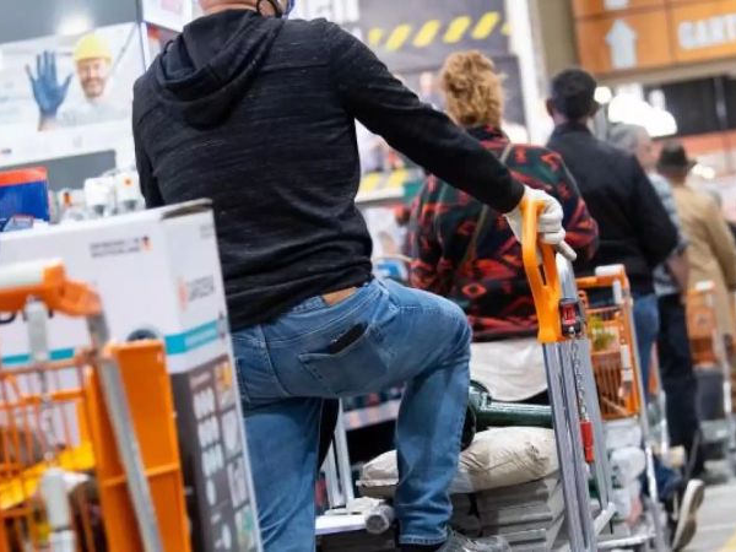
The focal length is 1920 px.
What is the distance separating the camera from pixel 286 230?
4.31m

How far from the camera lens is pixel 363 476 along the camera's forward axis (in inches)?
220

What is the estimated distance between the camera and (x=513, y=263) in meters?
6.71

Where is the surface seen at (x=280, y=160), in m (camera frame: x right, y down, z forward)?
(-0.20, -0.26, 4.32)

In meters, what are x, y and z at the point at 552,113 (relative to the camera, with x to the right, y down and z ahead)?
(0.83, -0.73, 8.59)

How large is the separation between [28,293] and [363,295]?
153cm

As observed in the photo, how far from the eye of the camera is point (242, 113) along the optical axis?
433 cm

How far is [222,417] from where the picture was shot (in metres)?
3.48

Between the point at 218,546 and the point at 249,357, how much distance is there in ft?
3.25

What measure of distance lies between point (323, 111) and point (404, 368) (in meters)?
0.64

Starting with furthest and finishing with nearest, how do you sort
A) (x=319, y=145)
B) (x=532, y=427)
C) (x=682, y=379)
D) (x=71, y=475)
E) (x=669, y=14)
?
1. (x=669, y=14)
2. (x=682, y=379)
3. (x=532, y=427)
4. (x=319, y=145)
5. (x=71, y=475)

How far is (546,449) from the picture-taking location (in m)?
5.63

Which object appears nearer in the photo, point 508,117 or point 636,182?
point 636,182

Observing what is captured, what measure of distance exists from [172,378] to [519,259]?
348 centimetres

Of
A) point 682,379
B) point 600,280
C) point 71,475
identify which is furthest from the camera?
point 682,379

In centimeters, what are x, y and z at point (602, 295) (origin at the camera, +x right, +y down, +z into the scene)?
(94, 8, 764)

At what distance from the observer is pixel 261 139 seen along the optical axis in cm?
433

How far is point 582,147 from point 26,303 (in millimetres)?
5863

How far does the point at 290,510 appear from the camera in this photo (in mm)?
4431

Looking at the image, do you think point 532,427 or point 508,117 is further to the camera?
point 508,117

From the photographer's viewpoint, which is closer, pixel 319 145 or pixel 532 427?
pixel 319 145

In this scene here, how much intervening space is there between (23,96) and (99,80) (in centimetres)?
31

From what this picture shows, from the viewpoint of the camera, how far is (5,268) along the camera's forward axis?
306 cm
